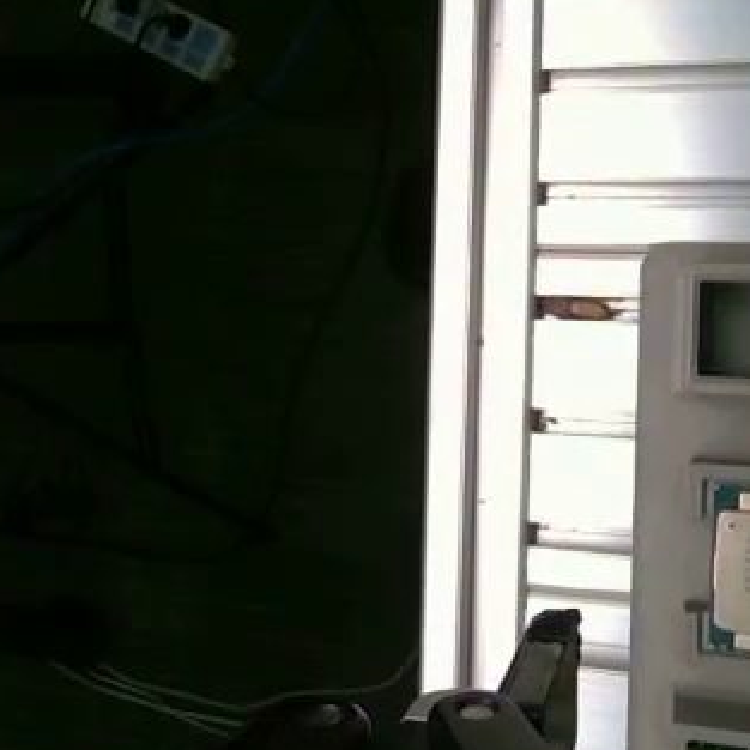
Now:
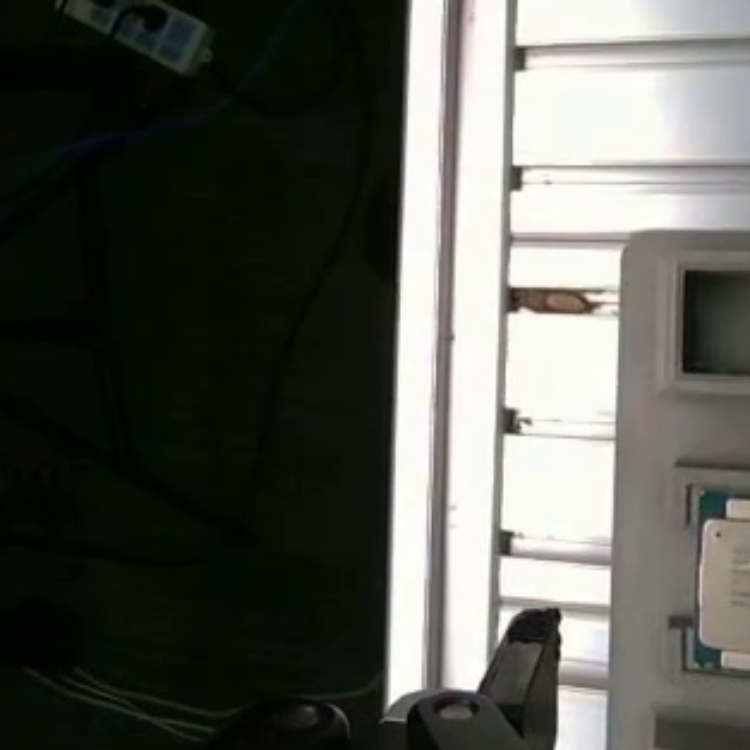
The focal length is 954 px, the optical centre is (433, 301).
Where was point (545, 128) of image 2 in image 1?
[569, 146]
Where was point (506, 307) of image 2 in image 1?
[533, 314]
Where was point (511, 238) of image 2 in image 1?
[537, 249]
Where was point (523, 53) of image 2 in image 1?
[548, 76]
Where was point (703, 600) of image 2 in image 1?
[718, 586]
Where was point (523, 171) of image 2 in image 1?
[549, 187]
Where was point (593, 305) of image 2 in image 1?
[614, 312]
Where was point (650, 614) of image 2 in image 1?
[668, 600]
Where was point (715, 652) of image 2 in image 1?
[729, 635]
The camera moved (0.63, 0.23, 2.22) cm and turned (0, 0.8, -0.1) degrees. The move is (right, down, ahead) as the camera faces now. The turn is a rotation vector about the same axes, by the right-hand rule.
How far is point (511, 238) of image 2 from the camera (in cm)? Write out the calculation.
In image 1: (537, 249)
Lens distortion: small
With the camera's turn undone = (537, 249) rotated by (0, -0.8, 0.1) degrees = (524, 249)
Disparity in x = 524 - 511 = 13 px
Pixels from centre = 524 - 433 = 91 px
Depth = (focal length * move right - pixels from centre * move ahead) / disparity = (954 * 0.63 - 91 * 2.22) / 13 = (601.02 - 202.02) / 13 = 399 / 13 = 30.7 cm
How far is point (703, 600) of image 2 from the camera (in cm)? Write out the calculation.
In image 1: (718, 586)
Lens distortion: small
With the camera's turn undone = (718, 586) rotated by (0, -0.8, 0.1) degrees = (703, 585)
Disparity in y = 585 - 600 = -15 px
Pixels from centre = 585 - 301 = 284 px
Depth = (focal length * move down - pixels from centre * move ahead) / disparity = (954 * 0.23 - 284 * 2.22) / (-15) = (219.42 - 630.48) / (-15) = -411.06 / (-15) = 27.4 cm
